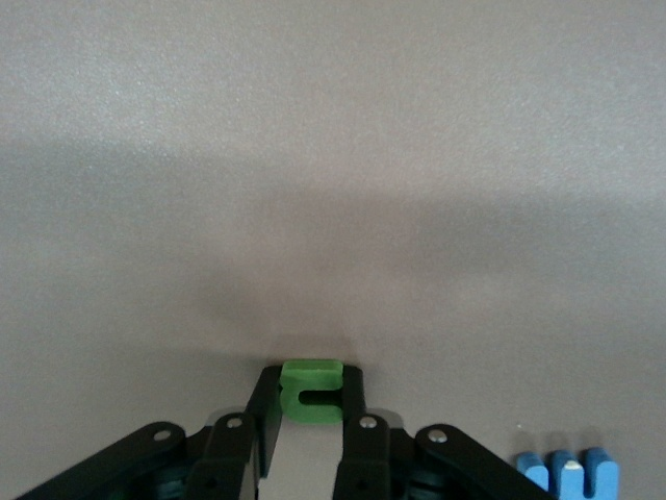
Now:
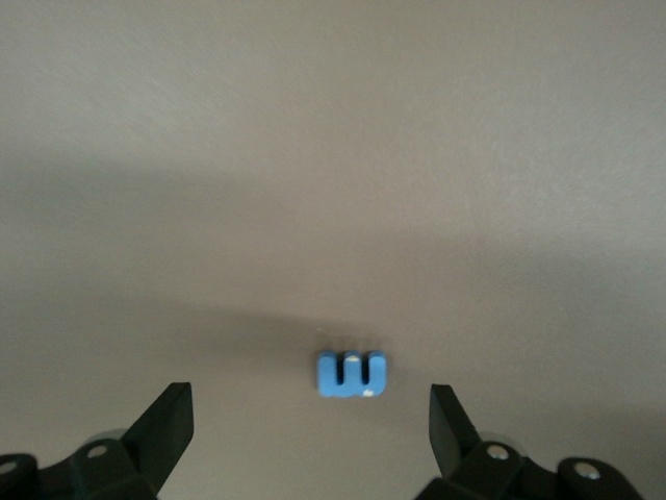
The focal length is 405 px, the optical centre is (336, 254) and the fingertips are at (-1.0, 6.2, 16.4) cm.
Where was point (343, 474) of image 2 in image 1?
out of view
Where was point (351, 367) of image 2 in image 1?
[568, 477]
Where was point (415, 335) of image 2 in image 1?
[652, 425]
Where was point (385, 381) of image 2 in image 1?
[616, 490]
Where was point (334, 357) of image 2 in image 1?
[541, 462]
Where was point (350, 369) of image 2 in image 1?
[567, 480]
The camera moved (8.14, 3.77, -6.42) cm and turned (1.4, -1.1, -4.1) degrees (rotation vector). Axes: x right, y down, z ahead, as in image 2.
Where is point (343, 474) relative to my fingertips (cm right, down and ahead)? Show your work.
Match in image 1: out of view, so can't triangulate
Estimated depth ~ 24.1 cm
Right of the camera = (x - centre x) * depth / focal length = (343 - 336) * 24.1 / 405 = 0.4 cm
Down from the camera = (y - centre y) * depth / focal length = (474 - 254) * 24.1 / 405 = 13.1 cm
From the fingertips = (right, down, depth) - fingertips = (0.4, 13.1, 24.1) - (-1.0, 6.2, 16.4) = (1.4, 6.9, 7.7) cm
Between the fingers? no
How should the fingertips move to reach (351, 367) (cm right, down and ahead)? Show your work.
Match in image 1: (568, 477)
Lens distortion: small
Without the rotation = (568, 477) rotated by (-1.4, 1.1, 4.1) degrees = (565, 509)
Disparity in x = 565 - 351 = 214 px
Pixels from centre = 565 - 336 = 229 px
Depth = (focal length * move right - pixels from centre * move ahead) / disparity = (405 * 8.14 - 229 * (-6.42)) / 214 = (3296.7 - (-1470.18)) / 214 = 4766.88 / 214 = 22.3 cm
Right of the camera = (x - centre x) * depth / focal length = (351 - 336) * 22.3 / 405 = 0.8 cm
Down from the camera = (y - centre y) * depth / focal length = (367 - 254) * 22.3 / 405 = 6.2 cm
From the fingertips = (right, down, depth) - fingertips = (0.8, 6.2, 22.3) - (-1.0, 6.2, 16.4) = (1.8, 0.0, 5.9) cm
Between the fingers? no
